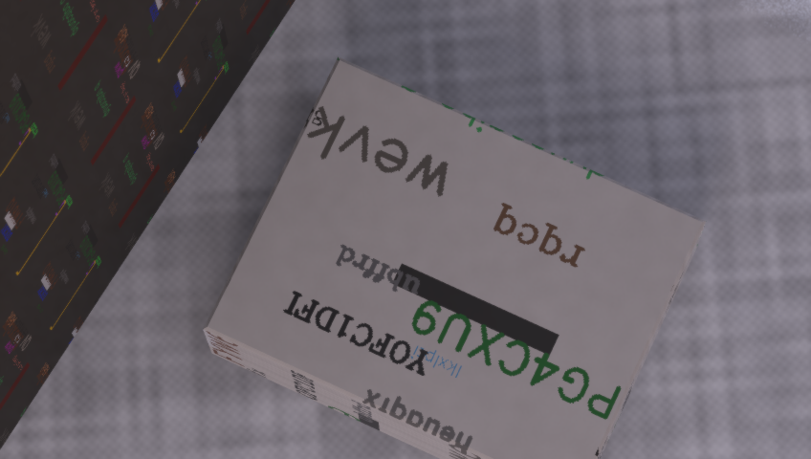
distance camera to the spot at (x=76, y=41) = 553 mm
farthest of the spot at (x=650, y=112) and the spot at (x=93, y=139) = The spot at (x=650, y=112)
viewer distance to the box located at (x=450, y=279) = 657 mm
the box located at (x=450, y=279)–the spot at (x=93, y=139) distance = 97 mm
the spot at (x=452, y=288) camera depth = 657 mm
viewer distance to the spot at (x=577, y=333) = 654 mm
